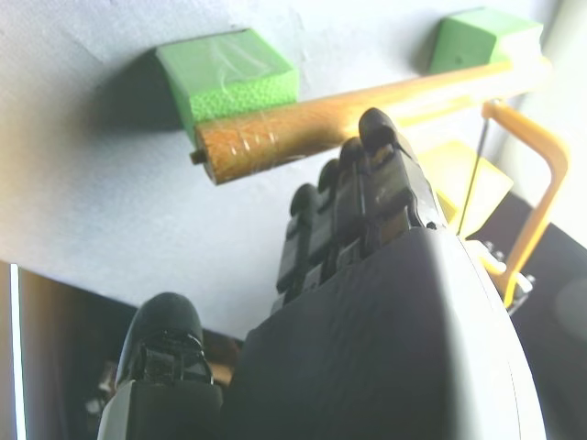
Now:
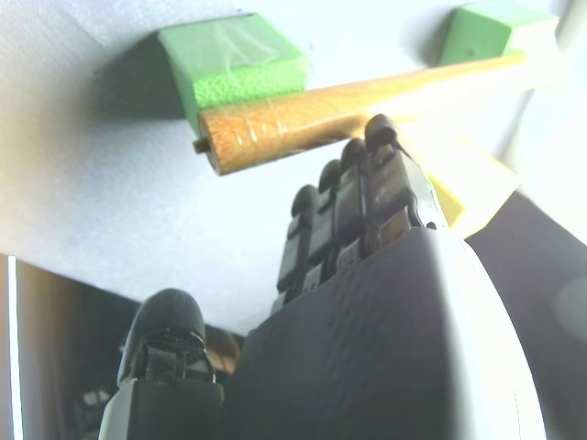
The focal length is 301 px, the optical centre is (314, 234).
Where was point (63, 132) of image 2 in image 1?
[66, 145]
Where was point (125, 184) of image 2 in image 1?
[125, 194]
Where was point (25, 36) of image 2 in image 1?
[29, 55]
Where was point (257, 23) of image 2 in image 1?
[250, 38]
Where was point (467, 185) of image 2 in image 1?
[460, 188]
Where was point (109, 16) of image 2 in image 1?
[109, 35]
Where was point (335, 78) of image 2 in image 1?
[327, 88]
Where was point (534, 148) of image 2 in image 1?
[526, 151]
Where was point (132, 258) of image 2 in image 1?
[133, 265]
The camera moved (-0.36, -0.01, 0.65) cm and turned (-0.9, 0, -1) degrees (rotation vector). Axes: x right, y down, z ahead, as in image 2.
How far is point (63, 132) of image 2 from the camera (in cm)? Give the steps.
In image 1: (66, 145)
Lens distortion: small
Corrected for the turn = (66, 145) rotated by (0.9, 0, 1) degrees = (66, 135)
Shift in x = 66 - 63 = 3 px, too small to triangulate
Depth by eye ~ 17.4 cm
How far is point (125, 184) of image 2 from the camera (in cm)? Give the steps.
In image 1: (125, 194)
Lens distortion: small
Corrected for the turn = (125, 194) rotated by (0.9, 0, 1) degrees = (125, 186)
Shift in y = 186 - 184 = 2 px, too small to triangulate
Depth by eye ~ 21.3 cm
